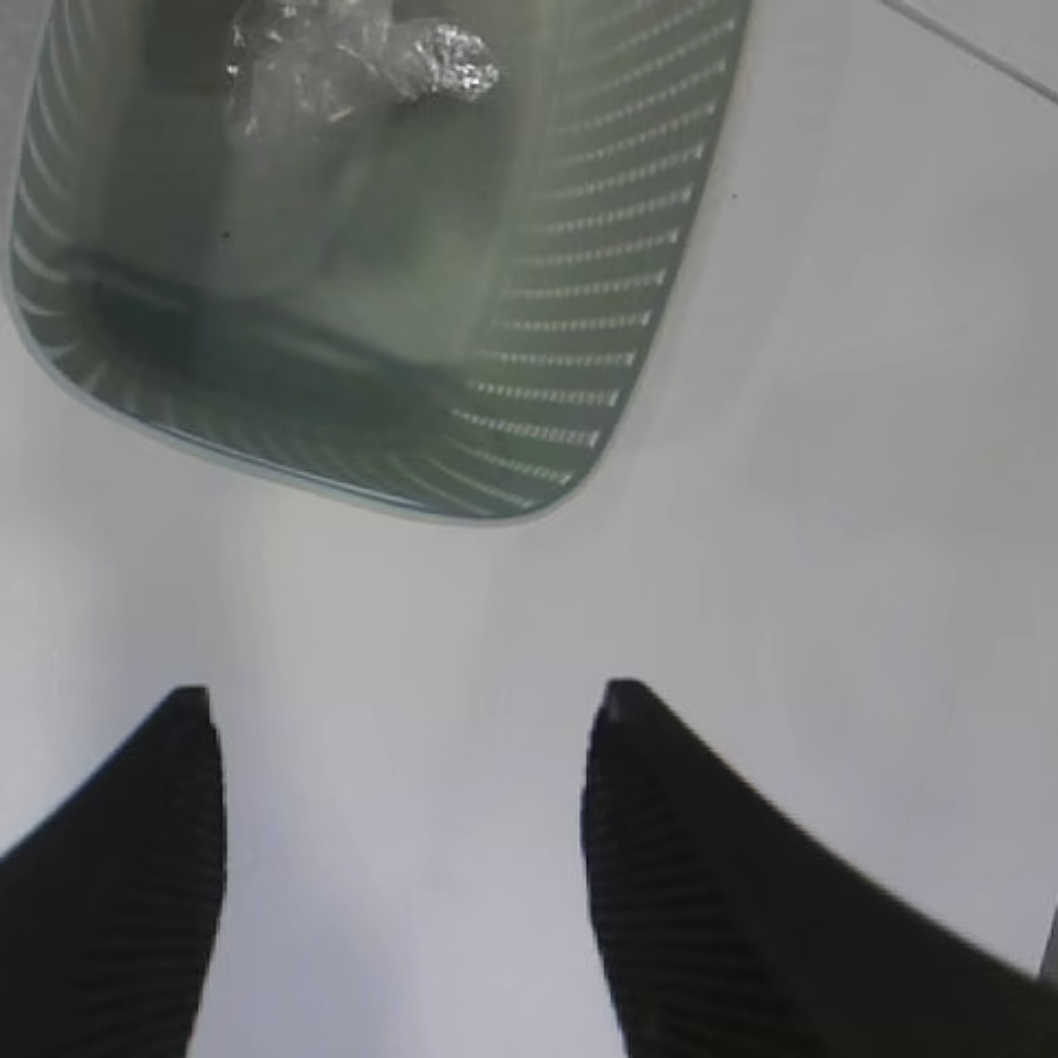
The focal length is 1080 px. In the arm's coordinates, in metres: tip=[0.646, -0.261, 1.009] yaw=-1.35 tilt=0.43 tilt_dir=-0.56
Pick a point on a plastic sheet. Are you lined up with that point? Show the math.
Plastic sheet: pixel (340, 65)
Where the gripper would land: (167, 485)
Error right in the picture ≈ 0.048 m
Error up in the picture ≈ 0.118 m
Picture right, in the arm's axes = (cos(yaw), sin(yaw)) = (cos(-1.35), sin(-1.35)) = (0.219, -0.976)
Picture up, in the arm's axes = (-sin(yaw), cos(yaw)) = (0.976, 0.219)
Move = error right · picture right + error up · picture up = 0.048 · (0.219, -0.976) + 0.118 · (0.976, 0.219) = (0.126, -0.021) m
Goal = tip + move = (0.646, -0.261) + (0.126, -0.021) = (0.772, -0.282) m
Length of the move = √(0.126² + (-0.021)²) = 0.128 m
Lined up (within 0.02 m)? 0.128 ≥ 0.02, so no
